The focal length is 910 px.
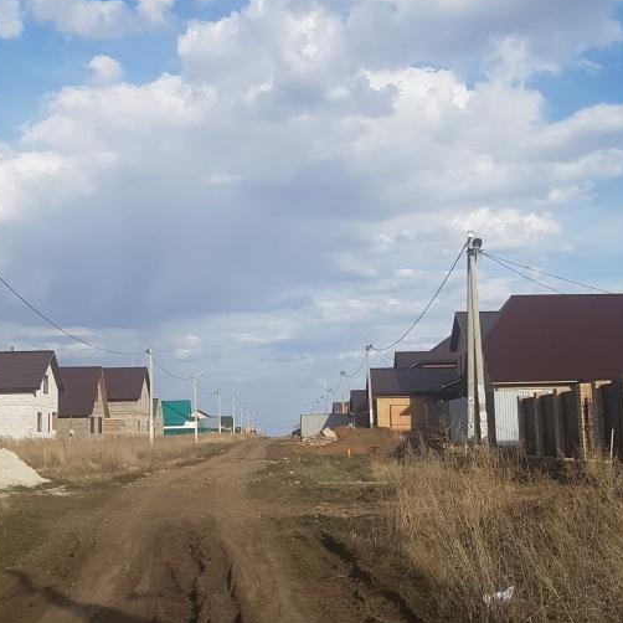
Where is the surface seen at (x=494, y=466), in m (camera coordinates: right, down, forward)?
(3.16, 2.67, 15.82)

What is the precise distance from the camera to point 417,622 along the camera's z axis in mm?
7860

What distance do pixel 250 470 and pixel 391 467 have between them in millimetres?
6763

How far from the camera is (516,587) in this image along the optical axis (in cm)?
777

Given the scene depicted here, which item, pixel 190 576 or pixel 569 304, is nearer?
pixel 190 576

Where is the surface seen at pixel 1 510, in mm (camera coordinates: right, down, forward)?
(-5917, 3811, 17402)

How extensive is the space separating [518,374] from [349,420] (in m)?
39.3

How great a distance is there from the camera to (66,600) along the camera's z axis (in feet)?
31.3

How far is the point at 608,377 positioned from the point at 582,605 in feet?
102

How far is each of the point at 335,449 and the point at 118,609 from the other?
112ft

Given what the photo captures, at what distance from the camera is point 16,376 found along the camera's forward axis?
170 ft

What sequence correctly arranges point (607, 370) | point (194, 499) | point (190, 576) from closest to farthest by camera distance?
point (190, 576)
point (194, 499)
point (607, 370)

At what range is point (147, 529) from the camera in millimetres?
15197

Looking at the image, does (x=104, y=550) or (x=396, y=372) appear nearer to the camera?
(x=104, y=550)

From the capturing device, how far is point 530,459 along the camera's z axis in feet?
83.0

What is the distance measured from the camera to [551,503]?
33.5 ft

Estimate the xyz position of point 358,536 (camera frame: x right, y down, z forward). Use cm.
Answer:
(65, 315, 1280)

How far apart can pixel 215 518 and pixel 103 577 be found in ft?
18.5

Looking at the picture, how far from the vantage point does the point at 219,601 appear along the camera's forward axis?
30.3 feet

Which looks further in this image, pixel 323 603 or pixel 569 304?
pixel 569 304

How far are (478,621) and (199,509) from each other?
36.8ft

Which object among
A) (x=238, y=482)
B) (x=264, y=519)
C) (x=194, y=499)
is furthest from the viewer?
(x=238, y=482)

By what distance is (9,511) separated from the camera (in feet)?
57.0
